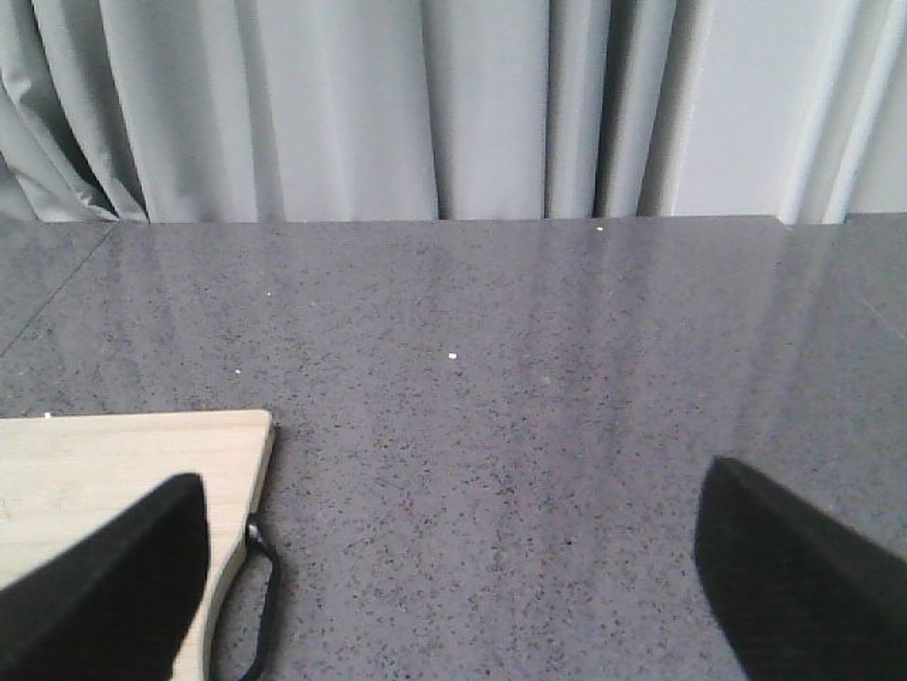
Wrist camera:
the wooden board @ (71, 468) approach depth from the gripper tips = 0.236m
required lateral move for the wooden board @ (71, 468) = left
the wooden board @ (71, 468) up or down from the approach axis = down
